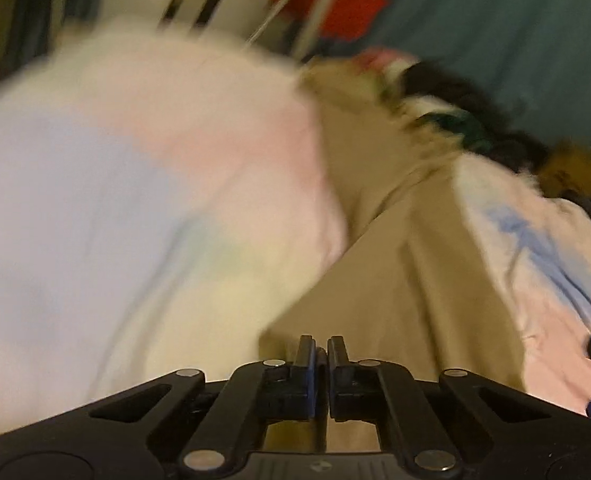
- camera-to-spot at column 336, row 269 distance (inches): 12.2
- camera-to-spot at column 69, row 168 distance (inches): 10.7
- camera-to-spot at column 104, row 360 distance (inches): 7.6
- camera-to-spot at column 43, row 235 distance (inches): 8.9
- camera-to-spot at column 333, row 284 distance (inches): 11.8
- camera-to-spot at column 474, row 331 distance (inches): 12.4
- measured distance the spot at column 336, row 269 to the spot at column 69, row 168 (inches): 9.2
